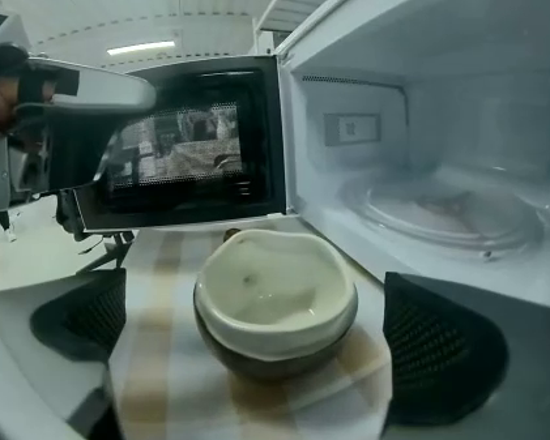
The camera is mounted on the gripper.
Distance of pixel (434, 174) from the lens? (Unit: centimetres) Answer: 31.4 centimetres.
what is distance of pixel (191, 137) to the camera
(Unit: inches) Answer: 9.6 inches.
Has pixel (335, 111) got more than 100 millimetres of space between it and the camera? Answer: Yes.
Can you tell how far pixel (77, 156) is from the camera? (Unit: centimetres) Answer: 10.4 centimetres.
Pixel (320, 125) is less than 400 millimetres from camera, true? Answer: Yes.
